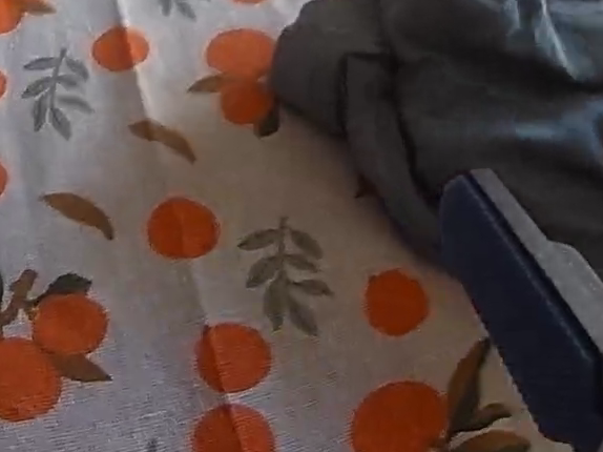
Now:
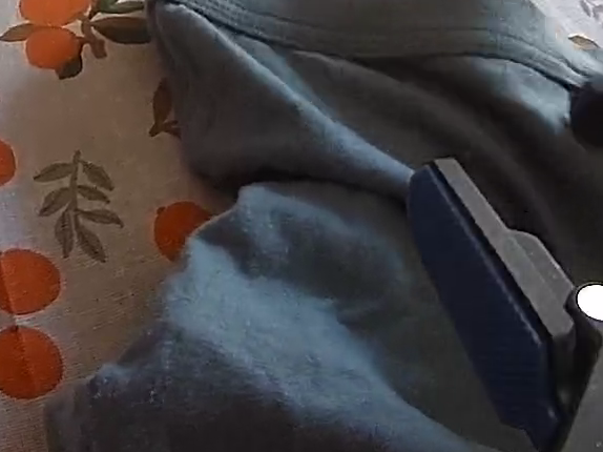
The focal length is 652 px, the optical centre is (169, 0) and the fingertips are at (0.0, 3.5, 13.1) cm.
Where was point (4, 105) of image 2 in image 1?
[201, 165]
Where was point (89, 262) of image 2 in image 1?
[301, 335]
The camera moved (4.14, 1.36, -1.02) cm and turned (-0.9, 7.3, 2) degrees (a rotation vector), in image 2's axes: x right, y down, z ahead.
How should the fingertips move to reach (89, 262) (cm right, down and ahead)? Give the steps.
Match in image 1: (301, 335)
Lens distortion: too large to triangulate
Depth by eye ≈ 17.5 cm
Right of the camera ≈ -2.3 cm
Down from the camera ≈ 7.5 cm
From the fingertips = (right, down, depth) - fingertips = (-2.3, 7.5, 17.5) - (0.0, 3.5, 13.1) = (-2.3, 4.0, 4.4) cm
Is that point where the fingertips would close? no
